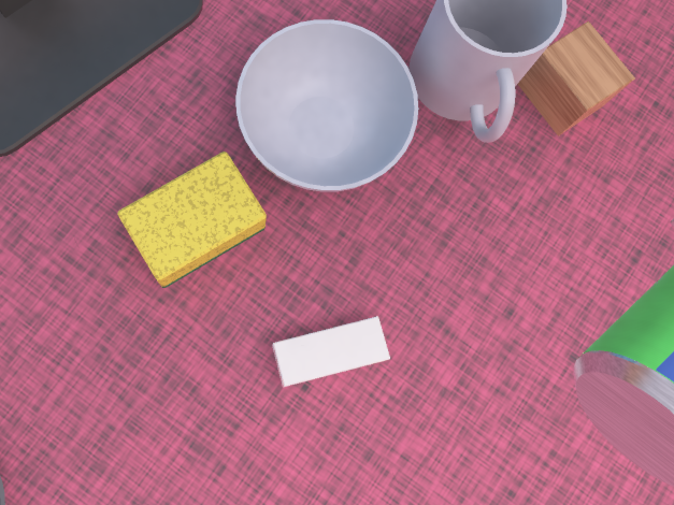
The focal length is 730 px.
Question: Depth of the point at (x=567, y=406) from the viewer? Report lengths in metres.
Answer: 0.552 m

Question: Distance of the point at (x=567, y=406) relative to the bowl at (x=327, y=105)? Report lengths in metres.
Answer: 0.289 m

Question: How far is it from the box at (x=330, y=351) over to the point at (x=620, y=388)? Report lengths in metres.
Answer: 0.313 m

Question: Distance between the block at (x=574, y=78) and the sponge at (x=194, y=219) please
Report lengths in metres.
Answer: 0.295 m

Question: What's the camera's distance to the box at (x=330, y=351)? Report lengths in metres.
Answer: 0.517 m

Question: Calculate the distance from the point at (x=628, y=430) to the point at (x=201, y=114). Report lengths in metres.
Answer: 0.421 m

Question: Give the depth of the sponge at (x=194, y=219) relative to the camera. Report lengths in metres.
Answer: 0.511 m

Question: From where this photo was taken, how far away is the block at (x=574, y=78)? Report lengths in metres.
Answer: 0.550 m

